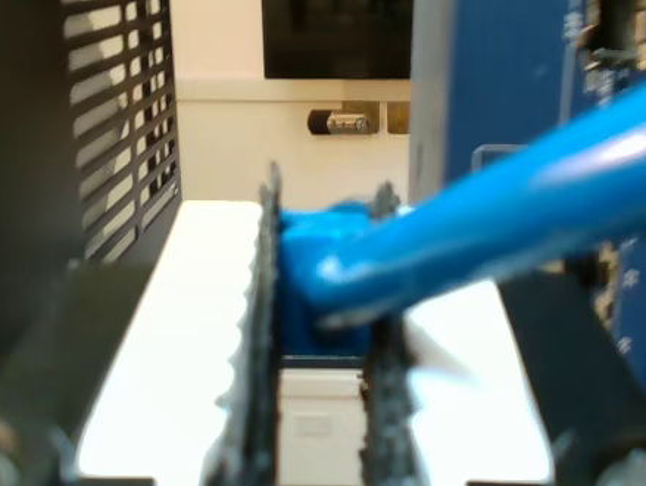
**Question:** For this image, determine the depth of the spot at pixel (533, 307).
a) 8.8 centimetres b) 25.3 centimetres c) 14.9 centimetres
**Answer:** a)

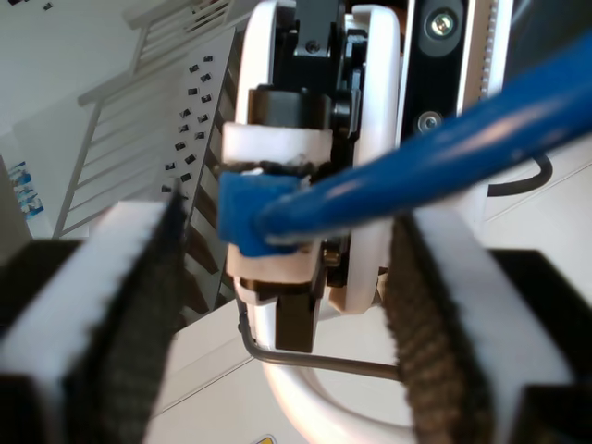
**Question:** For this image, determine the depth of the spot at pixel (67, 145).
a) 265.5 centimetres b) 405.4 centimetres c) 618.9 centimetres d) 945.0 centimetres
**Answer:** a)

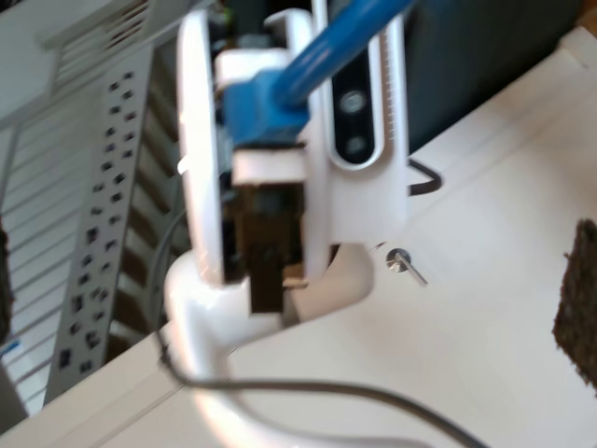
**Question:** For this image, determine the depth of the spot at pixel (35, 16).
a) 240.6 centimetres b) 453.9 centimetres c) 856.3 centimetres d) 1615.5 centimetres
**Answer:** a)

